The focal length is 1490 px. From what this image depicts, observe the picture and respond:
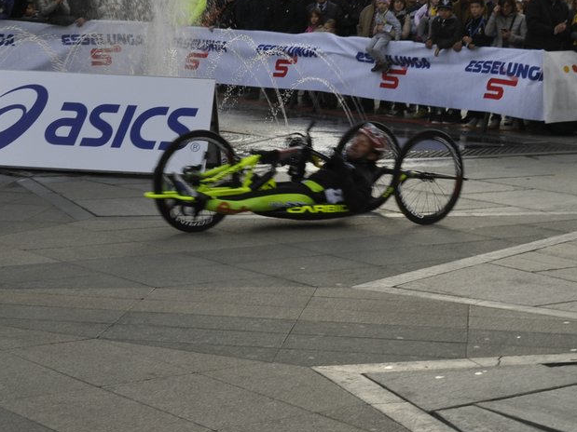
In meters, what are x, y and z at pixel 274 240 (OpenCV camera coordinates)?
(-0.10, 0.18, 10.97)

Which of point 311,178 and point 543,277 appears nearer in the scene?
point 543,277

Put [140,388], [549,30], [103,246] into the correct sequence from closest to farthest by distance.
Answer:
[140,388]
[103,246]
[549,30]

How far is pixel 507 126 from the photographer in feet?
64.7

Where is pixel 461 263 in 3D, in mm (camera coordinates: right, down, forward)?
(1184, 323, 10129)

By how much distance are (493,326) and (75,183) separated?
6001mm

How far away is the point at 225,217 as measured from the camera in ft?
38.0

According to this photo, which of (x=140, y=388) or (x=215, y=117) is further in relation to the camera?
(x=215, y=117)

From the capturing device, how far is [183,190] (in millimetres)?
11030

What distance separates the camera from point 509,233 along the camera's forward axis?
11.4 meters

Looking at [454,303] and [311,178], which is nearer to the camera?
[454,303]

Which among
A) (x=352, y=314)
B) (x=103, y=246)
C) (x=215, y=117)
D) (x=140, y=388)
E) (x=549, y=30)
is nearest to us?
(x=140, y=388)

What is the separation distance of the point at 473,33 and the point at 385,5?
1.45m

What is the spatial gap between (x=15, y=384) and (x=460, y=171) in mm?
5617

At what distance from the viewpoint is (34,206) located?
12.2 metres

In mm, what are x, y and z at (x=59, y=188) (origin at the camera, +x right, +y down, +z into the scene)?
(-1973, -242, 13078)

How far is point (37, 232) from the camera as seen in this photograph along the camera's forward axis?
11.0m

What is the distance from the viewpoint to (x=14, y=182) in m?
13.4

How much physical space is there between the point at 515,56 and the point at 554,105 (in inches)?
32.8

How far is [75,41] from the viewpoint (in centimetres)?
2100

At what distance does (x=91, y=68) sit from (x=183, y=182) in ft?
34.3

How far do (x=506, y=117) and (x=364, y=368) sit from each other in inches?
511

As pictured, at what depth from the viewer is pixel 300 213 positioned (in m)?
11.4
